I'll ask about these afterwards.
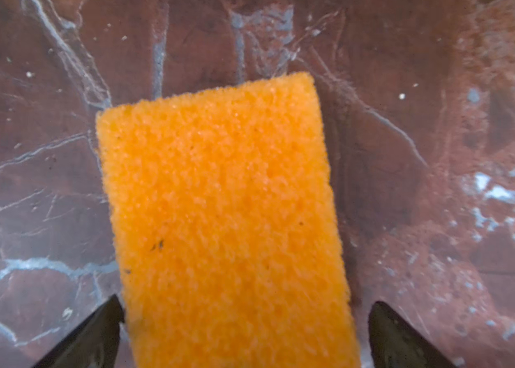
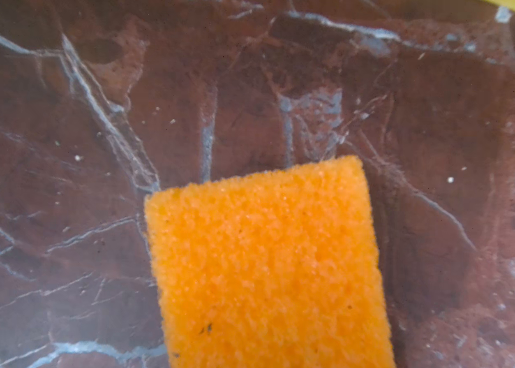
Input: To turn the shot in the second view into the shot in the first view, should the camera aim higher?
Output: no
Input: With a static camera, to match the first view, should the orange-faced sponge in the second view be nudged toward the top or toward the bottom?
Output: toward the top
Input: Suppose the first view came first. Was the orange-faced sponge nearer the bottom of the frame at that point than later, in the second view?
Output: no
